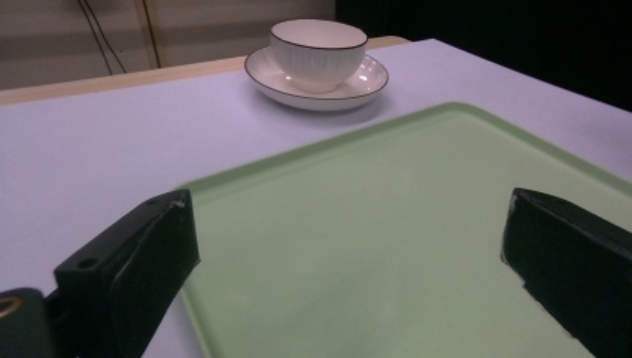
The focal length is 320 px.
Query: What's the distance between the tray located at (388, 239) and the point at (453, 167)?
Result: About 12.4 cm, straight-line.
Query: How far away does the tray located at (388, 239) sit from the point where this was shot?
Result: The camera is 23.5 cm from the tray located at (388, 239).
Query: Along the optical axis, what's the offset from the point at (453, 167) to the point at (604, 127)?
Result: About 10.2 cm.
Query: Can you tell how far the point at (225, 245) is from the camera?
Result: 21.8 cm, roughly.
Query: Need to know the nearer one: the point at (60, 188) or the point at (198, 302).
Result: It's the point at (198, 302).
